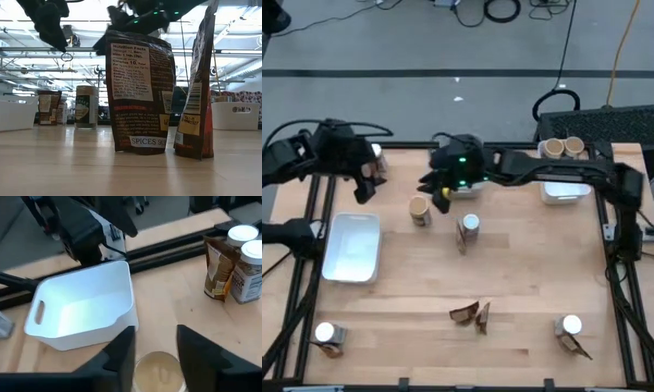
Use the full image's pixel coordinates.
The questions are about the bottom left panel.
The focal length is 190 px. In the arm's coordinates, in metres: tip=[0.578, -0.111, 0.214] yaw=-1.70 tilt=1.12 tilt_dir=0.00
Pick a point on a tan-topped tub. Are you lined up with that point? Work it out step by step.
Tan-topped tub: at (159, 377)
Spot straight below the gripper: (173, 390)
Error right in the picture ≈ -0.013 m
Error up in the picture ≈ 0.013 m
Picture right, in the arm's axes = (cos(yaw), sin(yaw)) = (cos(-1.70), sin(-1.70)) = (-0.129, -0.992)
Picture up, in the arm's axes = (-sin(yaw), cos(yaw)) = (0.992, -0.129)
Move = error right · picture right + error up · picture up = -0.013 · (-0.129, -0.992) + 0.013 · (0.992, -0.129) = (0.015, 0.011) m
Target = tip + move = (0.578, -0.111) + (0.015, 0.011) = (0.593, -0.100) m
Length of the move = √(0.015² + 0.011²) = 0.019 m
Lined up (within 0.02 m)? 0.019 < 0.02, so yes
